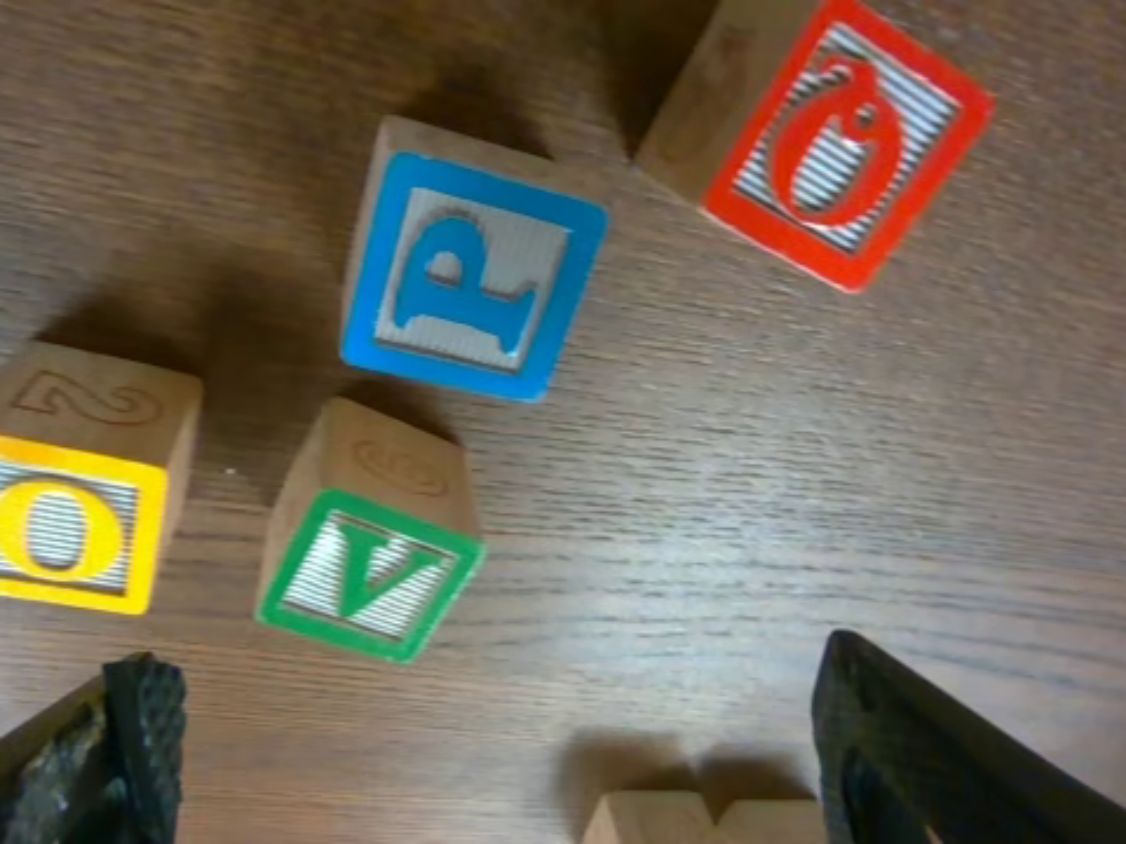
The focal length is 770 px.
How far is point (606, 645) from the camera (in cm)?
18.3
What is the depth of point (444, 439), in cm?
15.0
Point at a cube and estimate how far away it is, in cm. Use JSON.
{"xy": [66, 446], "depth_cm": 10.9}
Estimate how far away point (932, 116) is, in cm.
9.9
